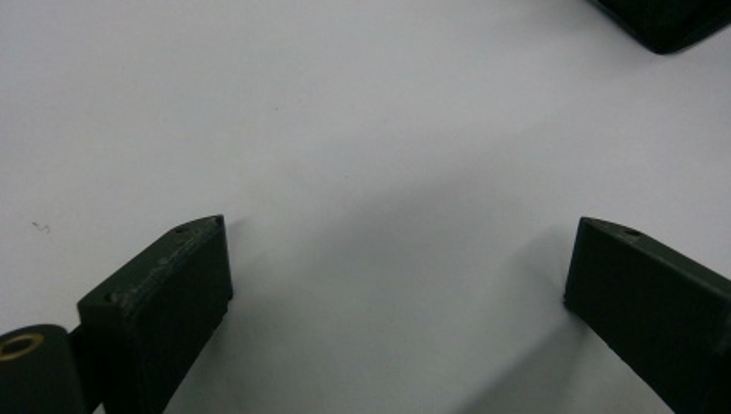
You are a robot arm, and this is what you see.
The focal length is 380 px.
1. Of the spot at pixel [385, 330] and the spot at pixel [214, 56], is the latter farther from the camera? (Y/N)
Y
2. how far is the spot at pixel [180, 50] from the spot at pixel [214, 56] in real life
Around 1.5 cm
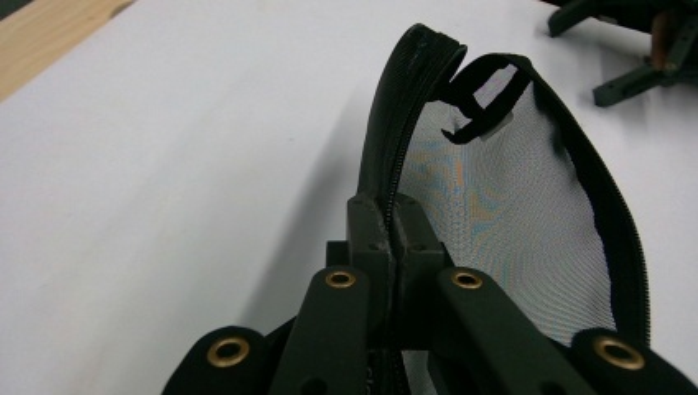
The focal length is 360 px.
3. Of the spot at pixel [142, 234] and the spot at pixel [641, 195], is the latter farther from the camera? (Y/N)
Y
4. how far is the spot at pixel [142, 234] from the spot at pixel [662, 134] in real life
Around 39.0 cm
